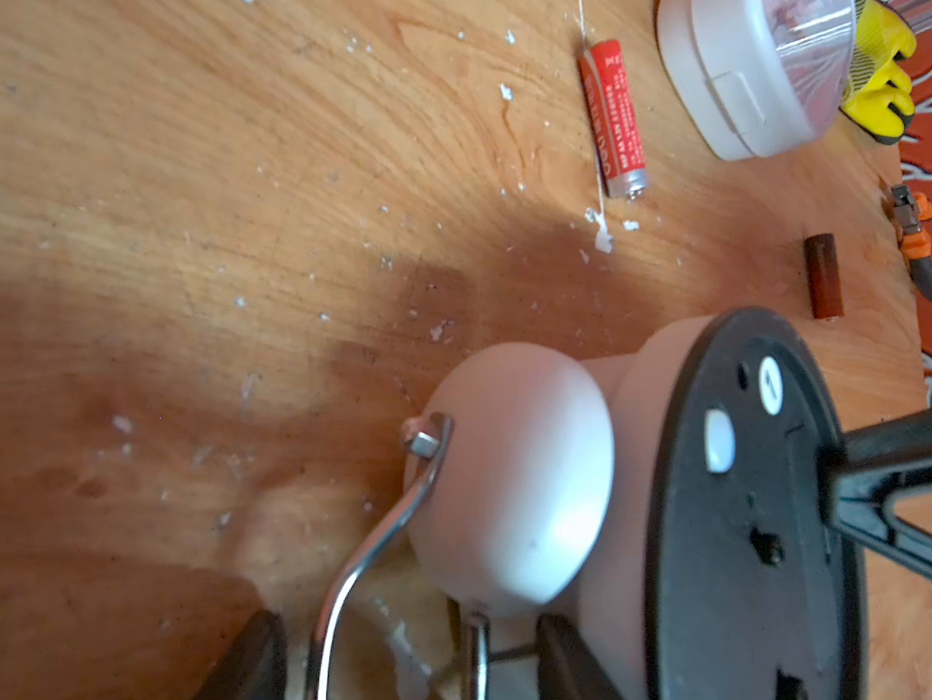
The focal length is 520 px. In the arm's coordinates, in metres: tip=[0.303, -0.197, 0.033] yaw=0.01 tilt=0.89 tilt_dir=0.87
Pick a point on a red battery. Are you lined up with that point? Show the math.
Red battery: pixel (602, 66)
Going straight down, the gripper lands at: (360, 615)
Error right in the picture ≈ 0.084 m
Error up in the picture ≈ 0.149 m
Picture right, in the arm's axes = (cos(yaw), sin(yaw)) = (cos(0.01), sin(0.01)) = (1.000, 0.010)
Picture up, in the arm's axes = (-sin(yaw), cos(yaw)) = (-0.010, 1.000)
Move = error right × picture right + error up × picture up = 0.084 × (1.000, 0.010) + 0.149 × (-0.010, 1.000) = (0.083, 0.150) m
New position = tip + move = (0.303, -0.197) + (0.083, 0.150) = (0.386, -0.047) m
Distance to move = √(0.083² + 0.150²) = 0.171 m
Lined up (within 0.02 m)? 0.171 ≥ 0.02, so no
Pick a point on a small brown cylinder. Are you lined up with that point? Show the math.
Small brown cylinder: pixel (823, 278)
Going straight down, the gripper lands at: (360, 615)
Error right in the picture ≈ 0.315 m
Error up in the picture ≈ 0.121 m
Picture right, in the arm's axes = (cos(yaw), sin(yaw)) = (cos(0.01), sin(0.01)) = (1.000, 0.010)
Picture up, in the arm's axes = (-sin(yaw), cos(yaw)) = (-0.010, 1.000)
Move = error right × picture right + error up × picture up = 0.315 × (1.000, 0.010) + 0.121 × (-0.010, 1.000) = (0.314, 0.124) m
New position = tip + move = (0.303, -0.197) + (0.314, 0.124) = (0.617, -0.073) m
Distance to move = √(0.314² + 0.124²) = 0.338 m
Lined up (within 0.02 m)? 0.338 ≥ 0.02, so no
